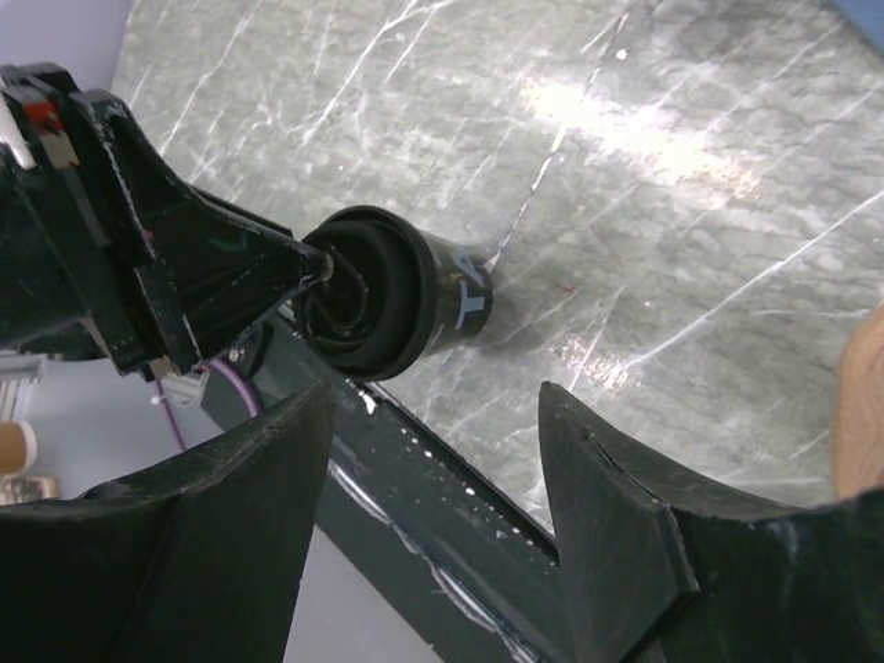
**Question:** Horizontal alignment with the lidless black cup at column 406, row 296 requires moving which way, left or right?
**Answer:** Left.

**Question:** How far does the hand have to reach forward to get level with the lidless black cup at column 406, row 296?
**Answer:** 90mm.

